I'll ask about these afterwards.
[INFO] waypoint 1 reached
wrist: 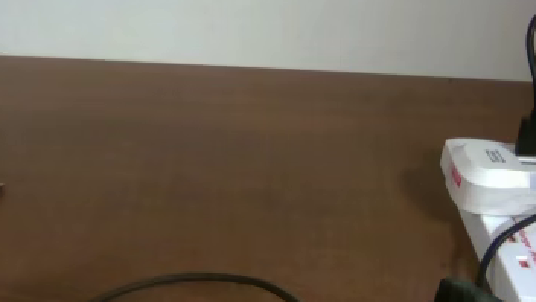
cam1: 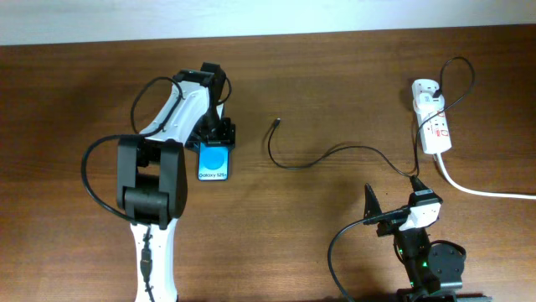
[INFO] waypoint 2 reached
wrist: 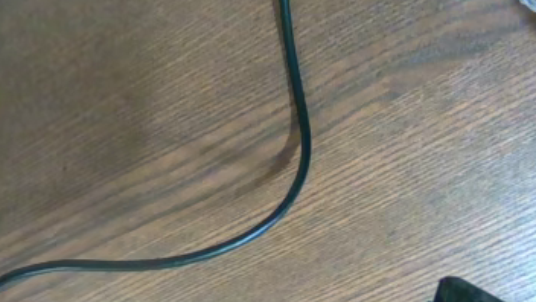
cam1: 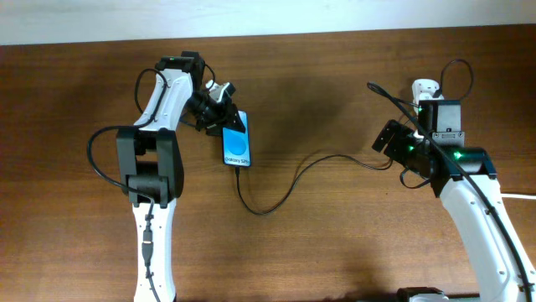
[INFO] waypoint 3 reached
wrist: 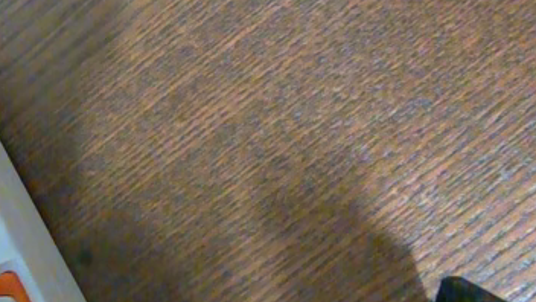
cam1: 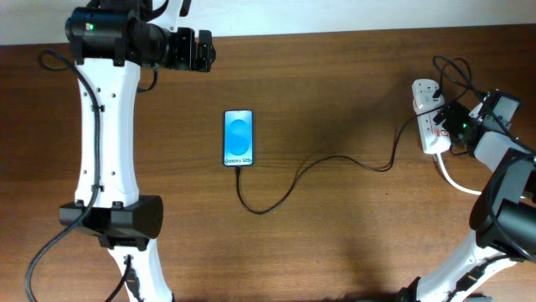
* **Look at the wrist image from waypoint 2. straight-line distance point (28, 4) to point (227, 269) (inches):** 7.1
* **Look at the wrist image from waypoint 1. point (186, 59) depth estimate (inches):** 24.6
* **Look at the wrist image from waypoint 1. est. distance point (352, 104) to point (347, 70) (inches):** 3.4
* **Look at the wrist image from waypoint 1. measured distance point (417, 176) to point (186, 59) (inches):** 12.7
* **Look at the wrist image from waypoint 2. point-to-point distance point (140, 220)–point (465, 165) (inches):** 6.2
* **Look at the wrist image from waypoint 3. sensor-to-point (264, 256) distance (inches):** 4.5
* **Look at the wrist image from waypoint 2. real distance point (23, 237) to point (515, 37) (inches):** 10.4
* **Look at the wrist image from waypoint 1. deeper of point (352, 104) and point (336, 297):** point (352, 104)
